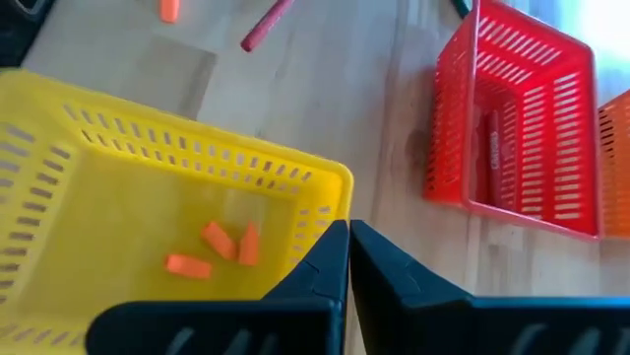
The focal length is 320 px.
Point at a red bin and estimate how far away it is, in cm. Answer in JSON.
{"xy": [513, 166], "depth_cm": 26.5}
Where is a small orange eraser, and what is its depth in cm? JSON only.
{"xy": [184, 265], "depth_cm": 17.0}
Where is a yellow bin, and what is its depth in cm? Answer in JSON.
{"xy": [121, 174], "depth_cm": 17.6}
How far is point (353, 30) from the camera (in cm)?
24.6
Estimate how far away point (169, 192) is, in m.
0.182
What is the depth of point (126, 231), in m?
0.171
